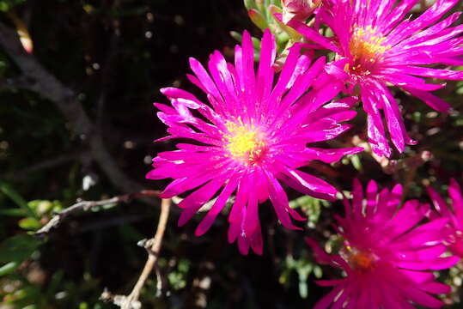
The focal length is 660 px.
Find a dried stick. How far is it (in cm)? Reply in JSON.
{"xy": [91, 205], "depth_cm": 15.3}
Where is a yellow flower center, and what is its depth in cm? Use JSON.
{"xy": [366, 48], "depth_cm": 14.1}
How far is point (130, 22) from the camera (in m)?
0.188
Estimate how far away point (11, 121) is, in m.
0.184
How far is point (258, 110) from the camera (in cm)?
14.2
